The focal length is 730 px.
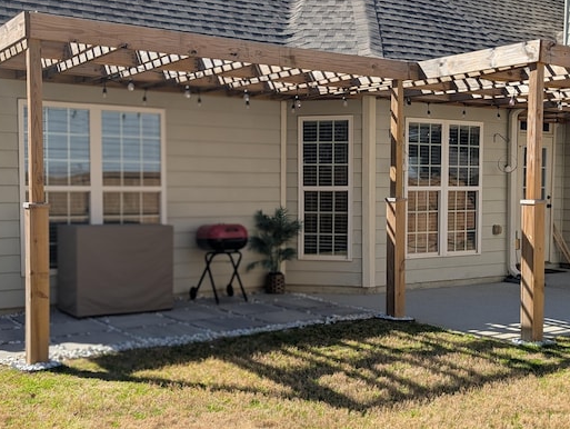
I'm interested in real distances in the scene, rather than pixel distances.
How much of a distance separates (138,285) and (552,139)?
733 centimetres

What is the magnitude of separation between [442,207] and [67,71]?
510 centimetres

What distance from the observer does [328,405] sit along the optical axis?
465 centimetres

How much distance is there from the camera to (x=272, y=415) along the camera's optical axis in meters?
4.46

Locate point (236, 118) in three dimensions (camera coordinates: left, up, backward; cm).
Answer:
(59, 116, -890)

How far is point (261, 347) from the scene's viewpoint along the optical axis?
20.4 ft

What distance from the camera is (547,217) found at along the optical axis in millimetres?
11627

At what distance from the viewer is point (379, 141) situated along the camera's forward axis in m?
9.07

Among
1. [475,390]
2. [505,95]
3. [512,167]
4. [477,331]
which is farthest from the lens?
[512,167]

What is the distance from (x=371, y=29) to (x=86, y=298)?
4760 millimetres

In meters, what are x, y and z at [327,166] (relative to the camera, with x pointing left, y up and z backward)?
(-0.53, 0.61, -9.24)

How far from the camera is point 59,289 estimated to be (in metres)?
7.70

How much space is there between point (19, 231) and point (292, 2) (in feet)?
16.1

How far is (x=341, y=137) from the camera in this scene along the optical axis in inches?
361

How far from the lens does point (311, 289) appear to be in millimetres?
9280

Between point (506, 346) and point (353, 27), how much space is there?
15.4 ft

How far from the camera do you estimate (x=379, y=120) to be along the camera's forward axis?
9.05 meters

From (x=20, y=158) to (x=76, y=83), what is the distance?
3.28ft

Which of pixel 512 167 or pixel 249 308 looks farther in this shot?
pixel 512 167

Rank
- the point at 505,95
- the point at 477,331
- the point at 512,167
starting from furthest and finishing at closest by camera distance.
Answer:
the point at 512,167
the point at 505,95
the point at 477,331

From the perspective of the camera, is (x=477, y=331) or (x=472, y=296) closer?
(x=477, y=331)

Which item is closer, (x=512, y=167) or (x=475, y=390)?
(x=475, y=390)

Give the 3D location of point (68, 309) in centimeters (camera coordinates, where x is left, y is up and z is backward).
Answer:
(221, -97, -748)
